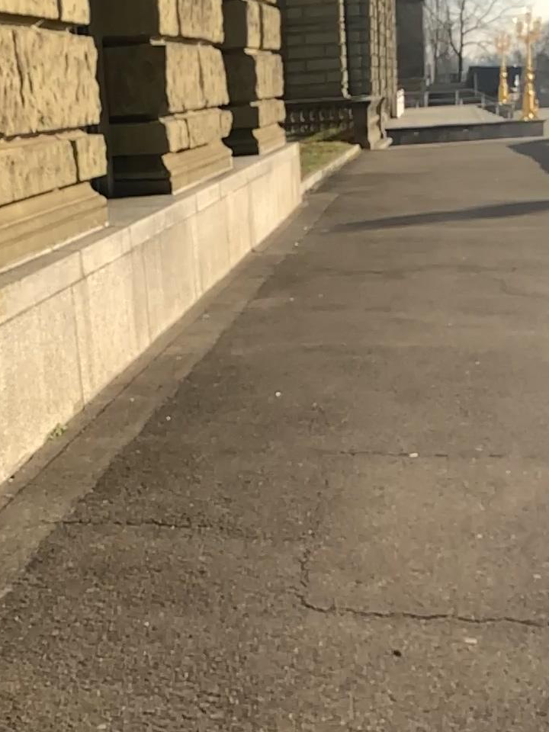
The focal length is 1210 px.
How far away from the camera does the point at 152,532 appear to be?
397 centimetres

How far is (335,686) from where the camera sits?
298 centimetres

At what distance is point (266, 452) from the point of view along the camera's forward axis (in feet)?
15.4

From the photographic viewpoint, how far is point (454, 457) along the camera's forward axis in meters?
4.59

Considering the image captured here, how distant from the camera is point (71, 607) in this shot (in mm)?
3449

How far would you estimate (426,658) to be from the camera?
3.12 meters

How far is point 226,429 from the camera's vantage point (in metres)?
4.96
